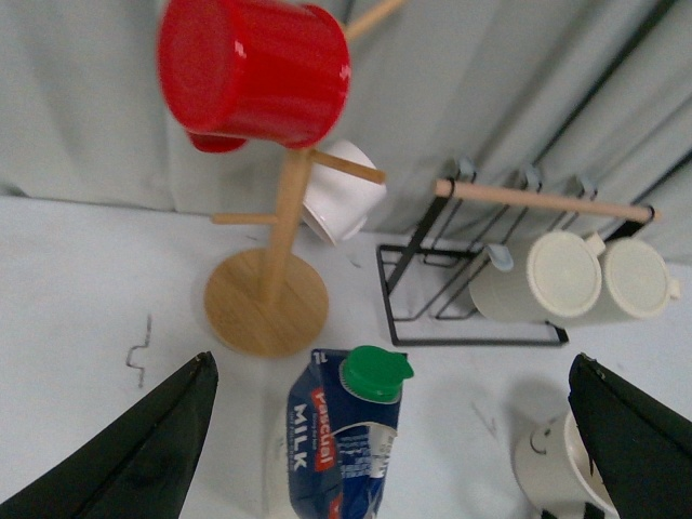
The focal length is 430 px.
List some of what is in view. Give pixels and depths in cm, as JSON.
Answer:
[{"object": "cup", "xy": [547, 458], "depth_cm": 37.0}, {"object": "milk", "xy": [344, 443], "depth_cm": 19.4}]

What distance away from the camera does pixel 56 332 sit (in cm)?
38.1

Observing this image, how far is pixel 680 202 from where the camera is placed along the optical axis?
52.0cm

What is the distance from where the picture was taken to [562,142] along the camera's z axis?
0.425 metres

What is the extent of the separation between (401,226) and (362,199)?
0.182 meters

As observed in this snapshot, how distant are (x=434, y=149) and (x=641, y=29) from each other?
187 millimetres

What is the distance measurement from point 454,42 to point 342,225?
0.158m

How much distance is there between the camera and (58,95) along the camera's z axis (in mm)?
325

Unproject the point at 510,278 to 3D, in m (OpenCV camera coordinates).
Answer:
(0.143, 0.011, 0.373)

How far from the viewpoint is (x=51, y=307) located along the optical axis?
39.2 centimetres

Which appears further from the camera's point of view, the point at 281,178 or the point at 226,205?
the point at 226,205

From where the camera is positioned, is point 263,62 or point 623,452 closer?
point 623,452

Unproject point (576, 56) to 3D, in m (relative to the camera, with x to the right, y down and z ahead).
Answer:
(0.176, -0.160, 0.326)

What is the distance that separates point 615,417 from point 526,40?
33.2cm

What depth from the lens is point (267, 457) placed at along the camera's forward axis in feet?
1.194

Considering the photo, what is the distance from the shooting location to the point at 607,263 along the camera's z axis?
378 millimetres

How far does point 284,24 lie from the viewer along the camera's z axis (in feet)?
0.636

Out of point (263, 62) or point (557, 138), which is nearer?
point (263, 62)
